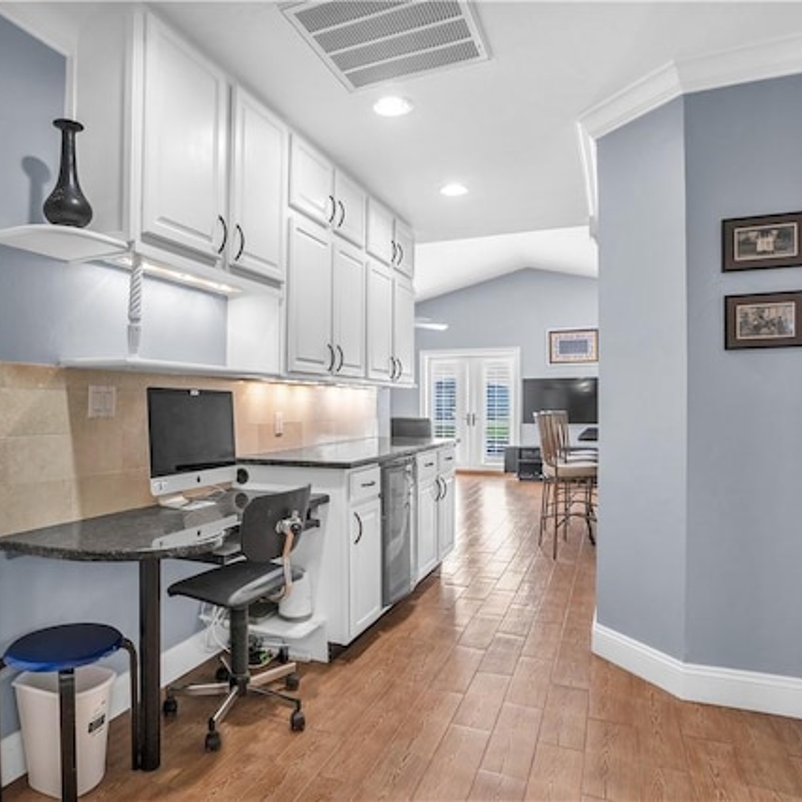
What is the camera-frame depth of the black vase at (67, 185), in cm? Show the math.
Opposite edges: (67, 118), (67, 227)
Real size across the view ≈ 34.8 cm
Apparent size = 227 − 118 = 109 px
Focal length ≈ 620 px
Depth = focal length × real size / apparent size = 620 × 34.8 / 109 = 197.9 cm
